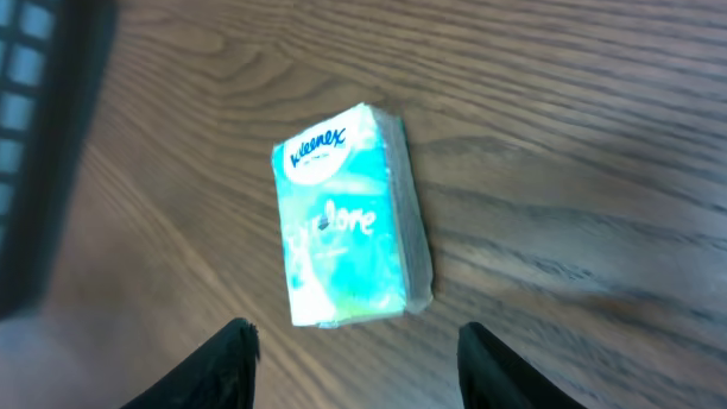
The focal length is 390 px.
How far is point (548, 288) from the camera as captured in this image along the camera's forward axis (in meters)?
0.12

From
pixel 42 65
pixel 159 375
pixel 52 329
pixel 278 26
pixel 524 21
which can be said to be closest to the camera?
pixel 524 21

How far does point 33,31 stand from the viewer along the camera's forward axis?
28.0cm

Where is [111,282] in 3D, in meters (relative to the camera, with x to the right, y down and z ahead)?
(-0.192, 0.059, 0.294)

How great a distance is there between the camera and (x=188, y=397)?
0.06m

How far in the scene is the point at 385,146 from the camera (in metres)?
0.14

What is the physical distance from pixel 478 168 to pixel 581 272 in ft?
0.15

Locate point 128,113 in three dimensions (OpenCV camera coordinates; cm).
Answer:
(-18.3, -7.1, 29.9)

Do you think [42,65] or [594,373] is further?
[42,65]

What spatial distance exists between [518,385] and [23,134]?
0.39 metres

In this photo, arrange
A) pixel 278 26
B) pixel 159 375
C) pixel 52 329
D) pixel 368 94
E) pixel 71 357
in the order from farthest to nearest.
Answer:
pixel 52 329
pixel 71 357
pixel 159 375
pixel 278 26
pixel 368 94

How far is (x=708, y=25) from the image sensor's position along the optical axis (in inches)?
4.08

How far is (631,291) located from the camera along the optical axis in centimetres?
10.9

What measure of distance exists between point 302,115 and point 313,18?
0.05m

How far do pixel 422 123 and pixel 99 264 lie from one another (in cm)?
29.3

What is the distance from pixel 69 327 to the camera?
1.093 ft

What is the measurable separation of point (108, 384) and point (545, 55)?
34.6 cm

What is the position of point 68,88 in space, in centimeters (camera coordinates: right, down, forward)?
(-24.5, -9.6, 31.7)

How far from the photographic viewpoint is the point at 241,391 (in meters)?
0.09

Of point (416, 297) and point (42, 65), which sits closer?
point (416, 297)

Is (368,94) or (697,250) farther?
(368,94)

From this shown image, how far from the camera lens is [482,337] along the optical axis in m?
0.08

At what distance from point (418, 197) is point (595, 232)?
0.06m
